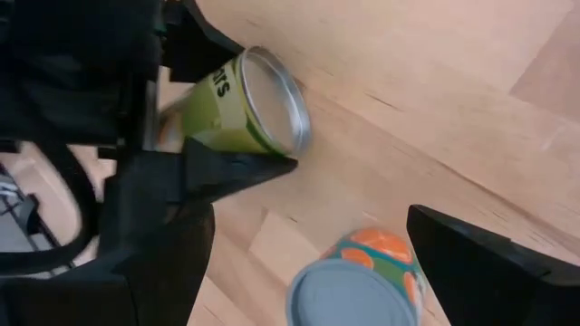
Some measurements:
Tell me the horizontal and vertical moves to align the end effector with the can at (240, 111). Roughly is fine. Reply in plain English.
Answer: Centering the claw on the can at (240, 111) means moving it 3 cm left and 3 cm up.
What's the forward offset of the can at (240, 111) from the fingertips along the tool axis? Roughly is fine. Reply in plain English.
Answer: The gripper's remaining advance to be level with the can at (240, 111) is 5 cm.
